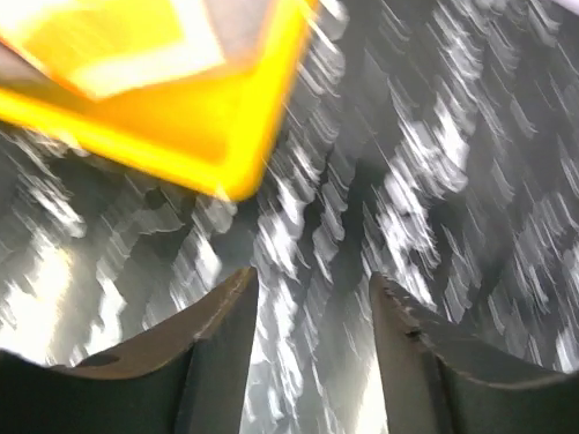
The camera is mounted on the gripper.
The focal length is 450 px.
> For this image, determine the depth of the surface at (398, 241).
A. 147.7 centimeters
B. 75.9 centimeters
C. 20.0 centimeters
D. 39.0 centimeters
D
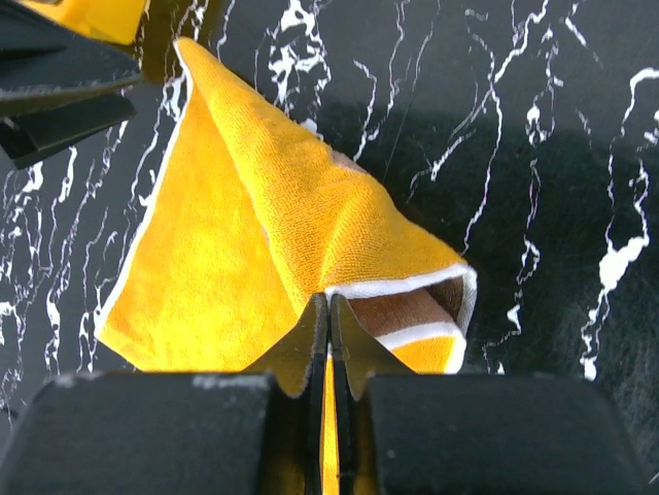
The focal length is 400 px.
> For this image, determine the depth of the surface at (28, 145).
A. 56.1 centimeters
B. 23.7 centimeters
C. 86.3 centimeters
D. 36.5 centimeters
B
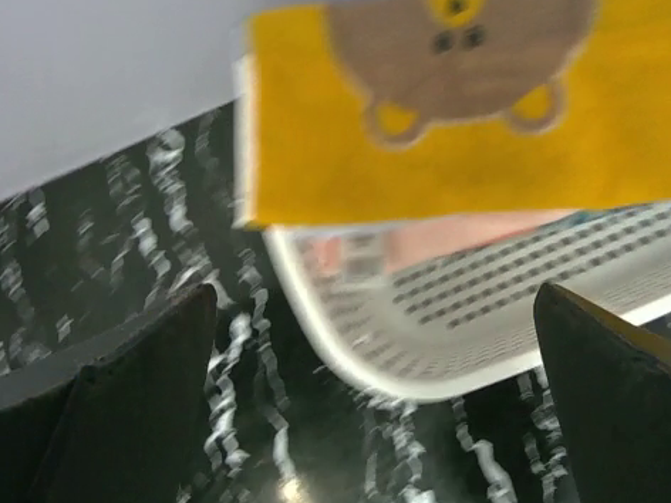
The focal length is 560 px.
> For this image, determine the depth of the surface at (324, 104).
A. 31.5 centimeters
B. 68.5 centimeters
A
